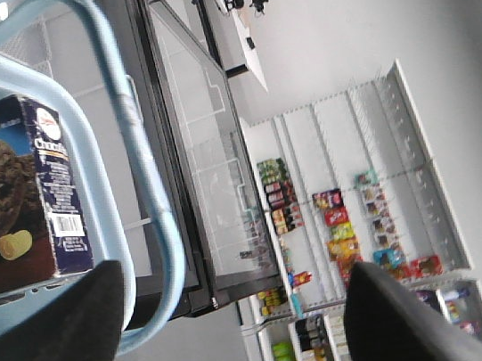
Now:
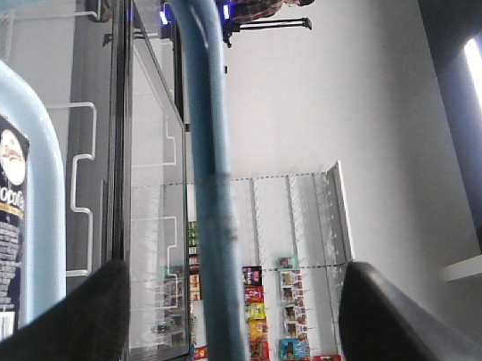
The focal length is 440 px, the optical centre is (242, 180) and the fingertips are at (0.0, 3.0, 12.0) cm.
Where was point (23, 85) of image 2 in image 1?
[45, 78]
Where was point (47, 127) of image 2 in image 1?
[70, 100]
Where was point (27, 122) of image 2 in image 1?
[54, 101]
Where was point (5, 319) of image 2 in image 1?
[75, 219]
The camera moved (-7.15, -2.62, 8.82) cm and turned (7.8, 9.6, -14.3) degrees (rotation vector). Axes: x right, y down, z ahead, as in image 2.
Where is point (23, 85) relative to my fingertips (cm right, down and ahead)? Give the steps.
Same point in image 1: (45, 78)
Lens distortion: small
Without the rotation = (45, 78) rotated by (-7.8, -9.6, 14.3) degrees = (-16, 76)
Shift in x = -16 - 23 = -39 px
Pixels from centre = -16 - 242 = -258 px
Depth = (focal length * move right - pixels from centre * move ahead) / shift = (440 * (-7.15) - (-258) * 8.82) / (-39) = (-3146 - (-2275.56)) / (-39) = -870.44 / (-39) = 22.3 cm
Right of the camera = (x - centre x) * depth / focal length = (23 - 242) * 22.3 / 440 = -11.1 cm
Down from the camera = (y - centre y) * depth / focal length = (85 - 180) * 22.3 / 440 = -4.8 cm
Offset = (right, down, depth) - fingertips = (-11.1, -4.8, 22.3) - (0.0, 3.0, 12.0) = (-11.1, -7.8, 10.3) cm
Between the fingers? no
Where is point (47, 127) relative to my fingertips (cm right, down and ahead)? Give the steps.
Same point in image 1: (70, 100)
Lens distortion: small
Without the rotation = (70, 100) rotated by (-7.8, -9.6, 14.3) degrees = (4, 105)
Shift in x = 4 - 47 = -43 px
Pixels from centre = 4 - 242 = -238 px
Depth = (focal length * move right - pixels from centre * move ahead) / shift = (440 * (-7.15) - (-238) * 8.82) / (-43) = (-3146 - (-2099.16)) / (-43) = -1046.84 / (-43) = 24.3 cm
Right of the camera = (x - centre x) * depth / focal length = (47 - 242) * 24.3 / 440 = -10.8 cm
Down from the camera = (y - centre y) * depth / focal length = (127 - 180) * 24.3 / 440 = -2.9 cm
Offset = (right, down, depth) - fingertips = (-10.8, -2.9, 24.3) - (0.0, 3.0, 12.0) = (-10.8, -5.9, 12.3) cm
Between the fingers? no
